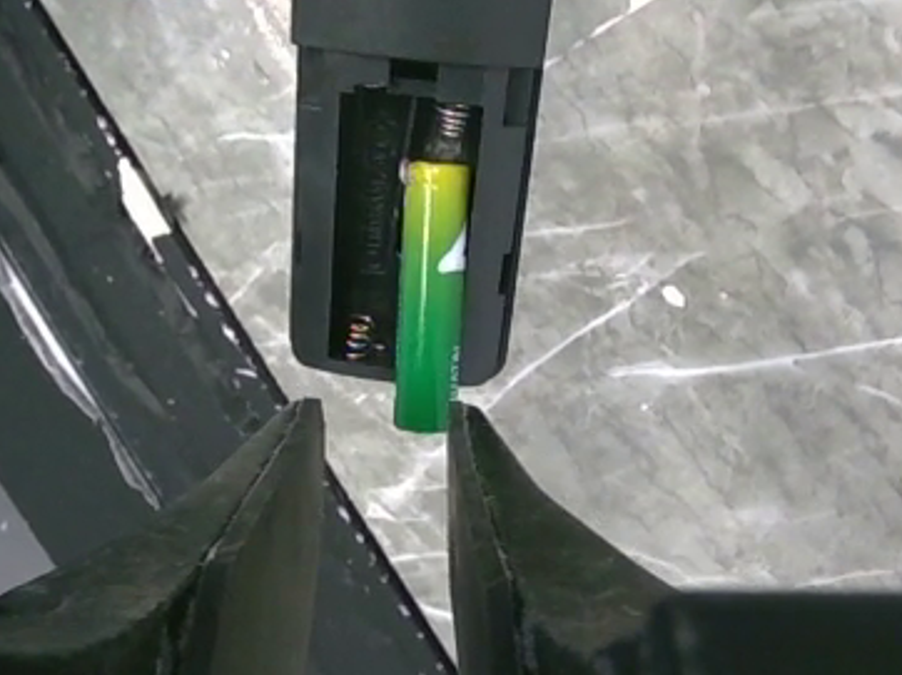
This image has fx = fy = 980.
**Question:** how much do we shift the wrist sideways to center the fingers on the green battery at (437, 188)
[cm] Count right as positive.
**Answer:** 0.9

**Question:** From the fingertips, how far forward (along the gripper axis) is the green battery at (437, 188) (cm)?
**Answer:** 2.8

